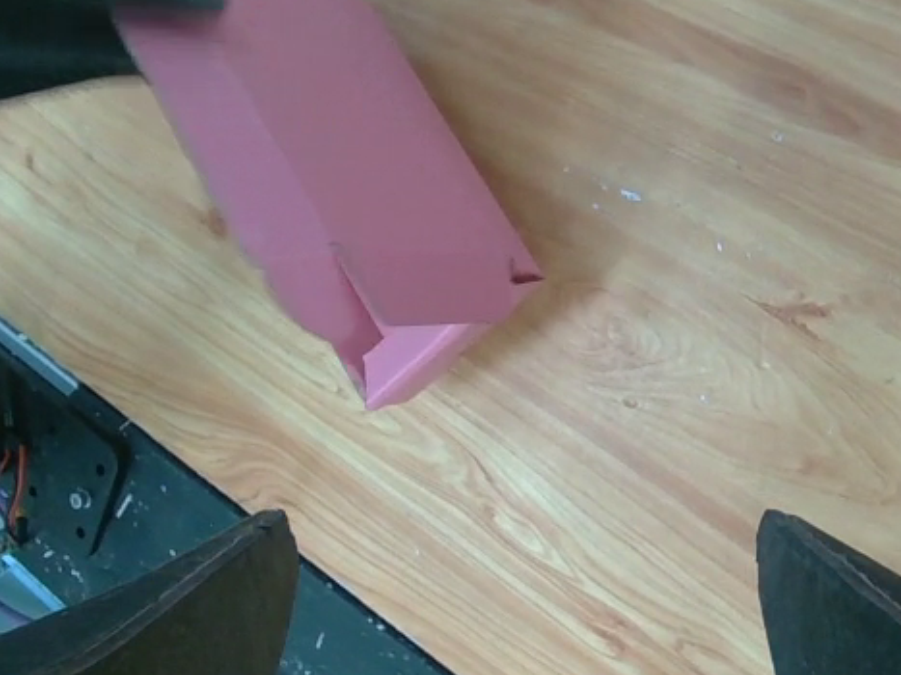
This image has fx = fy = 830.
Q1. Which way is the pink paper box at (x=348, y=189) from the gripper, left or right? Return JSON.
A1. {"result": "left"}

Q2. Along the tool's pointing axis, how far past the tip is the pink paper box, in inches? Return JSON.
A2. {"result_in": 4.8}

